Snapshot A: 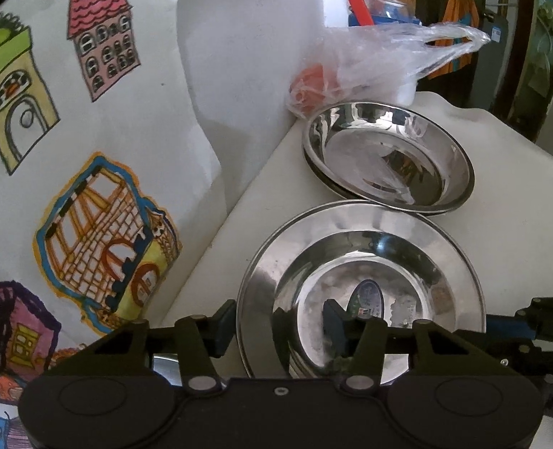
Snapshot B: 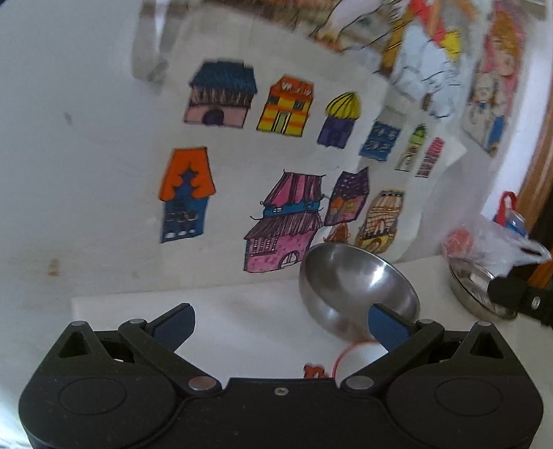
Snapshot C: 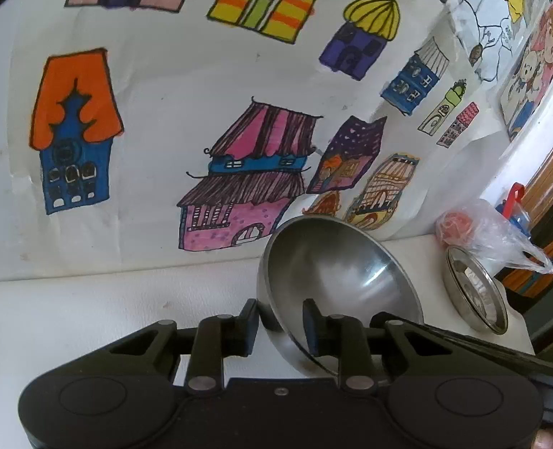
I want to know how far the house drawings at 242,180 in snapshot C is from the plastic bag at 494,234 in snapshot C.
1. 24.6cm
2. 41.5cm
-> 2
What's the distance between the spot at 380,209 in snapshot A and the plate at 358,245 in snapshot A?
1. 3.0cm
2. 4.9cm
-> 1
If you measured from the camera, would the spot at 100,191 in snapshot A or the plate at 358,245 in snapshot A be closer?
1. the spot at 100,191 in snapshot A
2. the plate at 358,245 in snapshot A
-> 1
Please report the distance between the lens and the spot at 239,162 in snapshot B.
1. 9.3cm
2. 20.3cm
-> 2
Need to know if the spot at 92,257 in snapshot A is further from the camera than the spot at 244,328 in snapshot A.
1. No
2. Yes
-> 1
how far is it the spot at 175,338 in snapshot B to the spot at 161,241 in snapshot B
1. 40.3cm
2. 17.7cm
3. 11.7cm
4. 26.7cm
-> 3
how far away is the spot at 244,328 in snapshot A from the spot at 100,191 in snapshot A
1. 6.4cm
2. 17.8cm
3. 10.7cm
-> 3
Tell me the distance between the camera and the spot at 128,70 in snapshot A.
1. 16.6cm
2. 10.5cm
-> 2
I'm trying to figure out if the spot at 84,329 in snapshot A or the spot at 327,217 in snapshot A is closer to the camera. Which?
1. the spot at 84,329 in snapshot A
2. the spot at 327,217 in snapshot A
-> 1
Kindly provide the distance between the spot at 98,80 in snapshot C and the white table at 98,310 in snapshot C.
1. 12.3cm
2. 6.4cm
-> 1
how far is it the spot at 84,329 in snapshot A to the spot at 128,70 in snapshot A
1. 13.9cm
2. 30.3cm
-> 1
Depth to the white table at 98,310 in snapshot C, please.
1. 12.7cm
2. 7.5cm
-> 1
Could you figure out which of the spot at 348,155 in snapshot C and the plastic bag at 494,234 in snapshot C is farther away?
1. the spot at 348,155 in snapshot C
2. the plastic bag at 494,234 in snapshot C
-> 2
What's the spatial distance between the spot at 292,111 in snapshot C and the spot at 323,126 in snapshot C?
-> 2.5cm.
